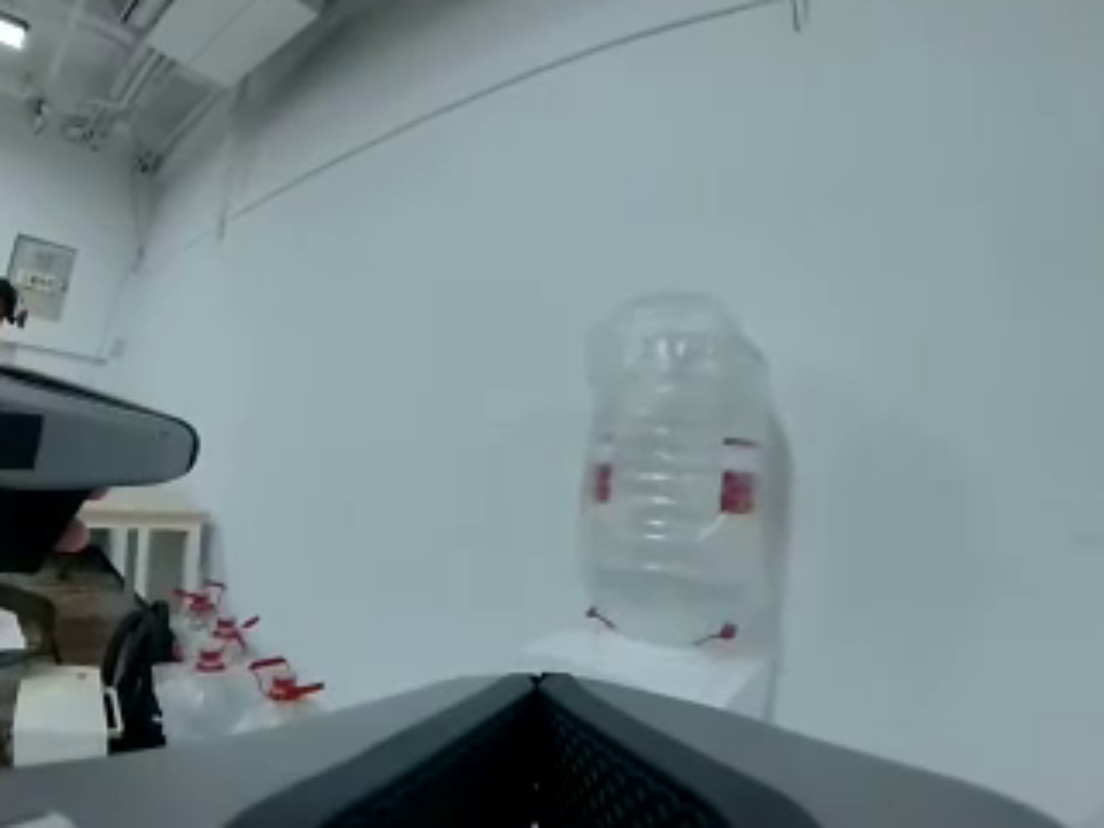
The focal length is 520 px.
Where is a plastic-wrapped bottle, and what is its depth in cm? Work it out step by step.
Position in the image: (674, 491)
Opposite edges: (679, 294), (679, 643)
Apparent size = 643 - 294 = 349 px
True size ~ 48.1 cm
Depth = focal length * true size / apparent size = 520 * 48.1 / 349 = 71.7 cm
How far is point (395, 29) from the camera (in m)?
1.726
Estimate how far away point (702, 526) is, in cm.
65.0
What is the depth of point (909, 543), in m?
0.684
